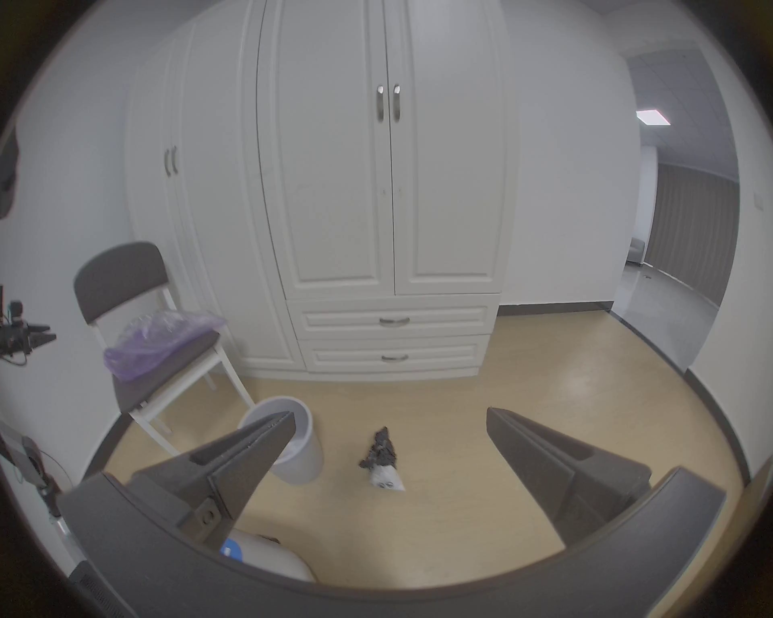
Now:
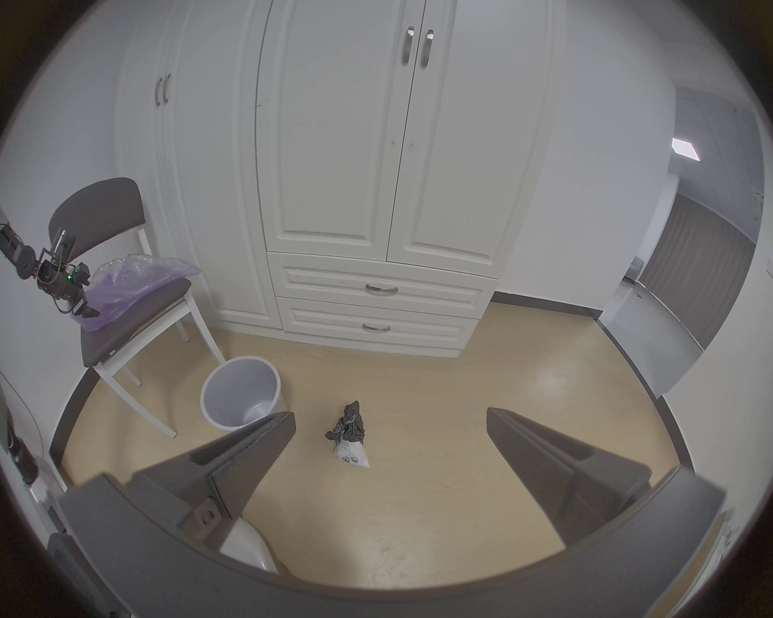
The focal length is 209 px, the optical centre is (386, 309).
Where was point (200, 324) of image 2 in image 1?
[230, 372]
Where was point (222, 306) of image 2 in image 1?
[247, 354]
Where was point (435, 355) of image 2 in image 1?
[455, 376]
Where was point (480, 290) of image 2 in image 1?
[485, 306]
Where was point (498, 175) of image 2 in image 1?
[479, 200]
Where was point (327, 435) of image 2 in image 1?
[361, 463]
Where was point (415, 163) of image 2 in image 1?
[405, 205]
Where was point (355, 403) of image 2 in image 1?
[384, 429]
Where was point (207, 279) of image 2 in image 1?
[231, 330]
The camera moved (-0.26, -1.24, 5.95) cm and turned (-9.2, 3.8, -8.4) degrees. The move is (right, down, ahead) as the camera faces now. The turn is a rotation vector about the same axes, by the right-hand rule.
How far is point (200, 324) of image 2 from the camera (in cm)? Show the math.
In image 1: (230, 372)
Lens distortion: too large to triangulate
Depth ≈ 53.8 cm
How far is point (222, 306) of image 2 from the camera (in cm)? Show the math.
In image 1: (247, 354)
Lens distortion: too large to triangulate
Depth ≈ 77.7 cm
